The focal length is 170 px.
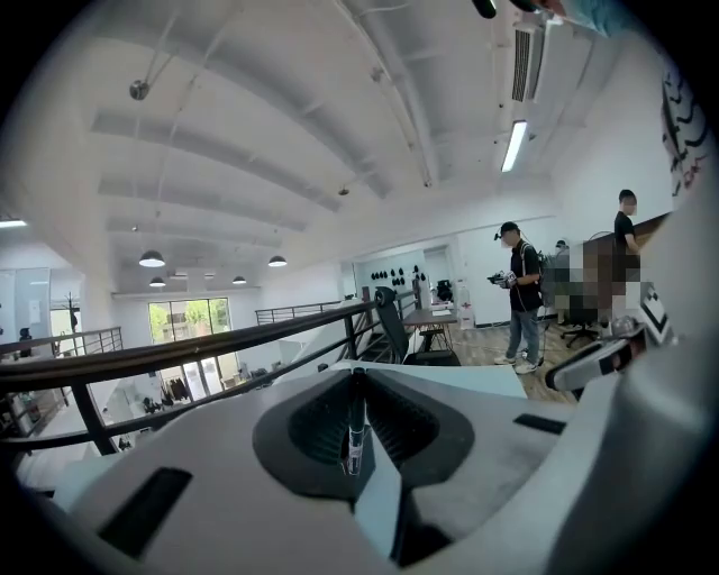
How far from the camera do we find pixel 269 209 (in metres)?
4.152

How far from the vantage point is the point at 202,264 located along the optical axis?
4676mm

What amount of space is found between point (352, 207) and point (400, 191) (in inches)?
59.63

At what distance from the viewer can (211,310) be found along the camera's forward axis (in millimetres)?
5361

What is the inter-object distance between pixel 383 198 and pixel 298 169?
2325 mm

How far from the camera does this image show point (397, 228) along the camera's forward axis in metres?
4.313

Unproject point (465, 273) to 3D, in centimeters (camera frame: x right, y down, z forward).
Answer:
(284.2, -36.5, 407.0)

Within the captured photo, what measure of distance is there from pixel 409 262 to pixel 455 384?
18.737ft

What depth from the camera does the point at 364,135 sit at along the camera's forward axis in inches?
93.01

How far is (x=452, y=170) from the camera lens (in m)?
3.193

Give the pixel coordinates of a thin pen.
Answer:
[353,432]

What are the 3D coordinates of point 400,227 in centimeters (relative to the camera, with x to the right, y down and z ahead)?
(110.5, -158.0, 427.0)

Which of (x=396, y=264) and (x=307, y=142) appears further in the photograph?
(x=396, y=264)

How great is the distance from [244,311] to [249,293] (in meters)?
0.785

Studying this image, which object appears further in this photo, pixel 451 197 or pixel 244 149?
pixel 451 197

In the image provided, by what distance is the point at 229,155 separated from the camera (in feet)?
6.876

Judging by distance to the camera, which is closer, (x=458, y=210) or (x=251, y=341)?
(x=251, y=341)

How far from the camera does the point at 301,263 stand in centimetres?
585.9
